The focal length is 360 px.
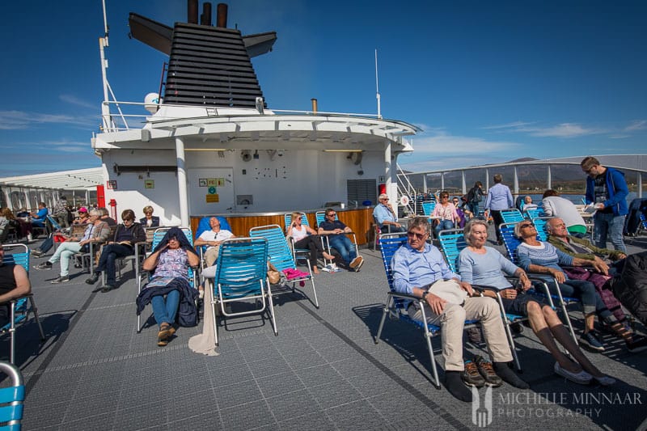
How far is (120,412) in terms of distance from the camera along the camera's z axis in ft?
7.96

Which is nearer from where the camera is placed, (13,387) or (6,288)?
(13,387)

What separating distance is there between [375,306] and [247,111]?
310 inches

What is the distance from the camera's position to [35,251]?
914cm

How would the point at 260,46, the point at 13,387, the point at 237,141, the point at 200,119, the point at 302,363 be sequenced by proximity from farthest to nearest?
the point at 260,46 > the point at 237,141 > the point at 200,119 > the point at 302,363 > the point at 13,387

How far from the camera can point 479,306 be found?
266 centimetres

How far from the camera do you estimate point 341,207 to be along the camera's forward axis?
880 cm

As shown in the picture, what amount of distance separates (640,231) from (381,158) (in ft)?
22.2

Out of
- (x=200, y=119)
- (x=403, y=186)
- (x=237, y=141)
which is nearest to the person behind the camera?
(x=200, y=119)

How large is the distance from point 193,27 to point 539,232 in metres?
10.3

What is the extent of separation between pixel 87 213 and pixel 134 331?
518 cm

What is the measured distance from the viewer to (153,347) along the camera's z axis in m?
3.50

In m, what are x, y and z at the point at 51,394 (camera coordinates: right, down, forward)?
(-2.05, 1.34, 2.70)

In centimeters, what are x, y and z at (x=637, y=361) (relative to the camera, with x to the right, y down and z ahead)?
(244, 114, 279)

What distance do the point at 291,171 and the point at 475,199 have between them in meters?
5.82

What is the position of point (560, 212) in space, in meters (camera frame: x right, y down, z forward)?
(3.36, -0.05, 5.09)

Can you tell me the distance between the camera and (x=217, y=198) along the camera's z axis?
9922mm

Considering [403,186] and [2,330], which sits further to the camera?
[403,186]

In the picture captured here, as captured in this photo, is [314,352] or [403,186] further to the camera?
[403,186]

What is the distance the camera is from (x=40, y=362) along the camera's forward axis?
128 inches

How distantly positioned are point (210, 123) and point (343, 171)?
4.55 meters

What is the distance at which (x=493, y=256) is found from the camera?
126 inches

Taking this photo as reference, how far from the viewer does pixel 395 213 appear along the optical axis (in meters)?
9.39
